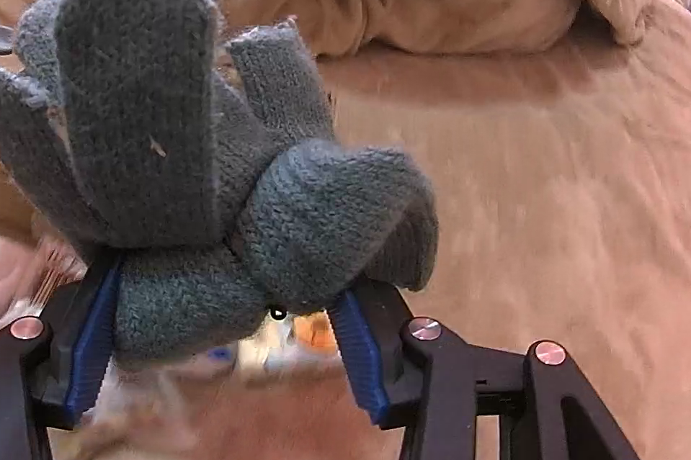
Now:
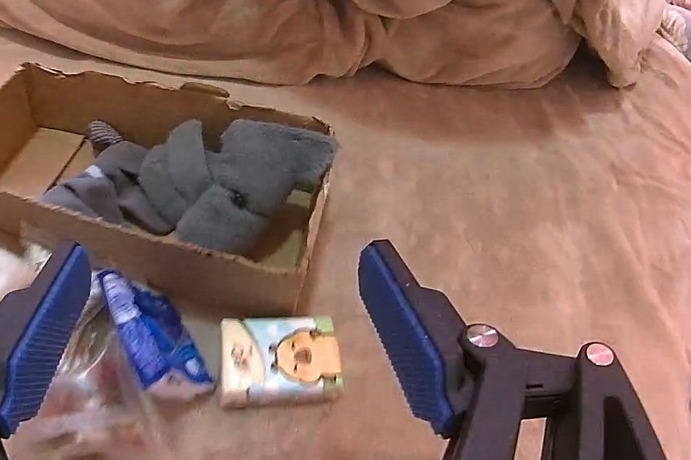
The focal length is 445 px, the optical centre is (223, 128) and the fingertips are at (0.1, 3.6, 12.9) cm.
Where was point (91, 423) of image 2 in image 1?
[107, 406]
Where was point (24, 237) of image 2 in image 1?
[35, 229]
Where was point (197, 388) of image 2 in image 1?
[217, 364]
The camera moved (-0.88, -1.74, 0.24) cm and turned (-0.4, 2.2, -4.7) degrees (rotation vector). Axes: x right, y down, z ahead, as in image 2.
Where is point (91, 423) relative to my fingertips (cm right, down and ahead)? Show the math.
Same point in image 1: (107, 406)
Lens distortion: too large to triangulate
Estimated depth ≈ 17.9 cm
Right of the camera ≈ -6.6 cm
Down from the camera ≈ 14.7 cm
Offset = (right, down, depth) − fingertips = (-6.6, 14.7, 17.9) − (0.1, 3.6, 12.9) = (-6.7, 11.1, 5.0) cm
If I closed now, would that point be between the fingertips? no
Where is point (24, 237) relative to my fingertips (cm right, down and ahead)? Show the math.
Same point in image 1: (35, 229)
Lens distortion: too large to triangulate
Estimated depth ≈ 25.9 cm
Right of the camera ≈ -12.8 cm
Down from the camera ≈ 7.0 cm
Offset = (right, down, depth) − fingertips = (-12.8, 7.0, 25.9) − (0.1, 3.6, 12.9) = (-12.9, 3.4, 13.0) cm
If I closed now, would that point be between the fingertips? no
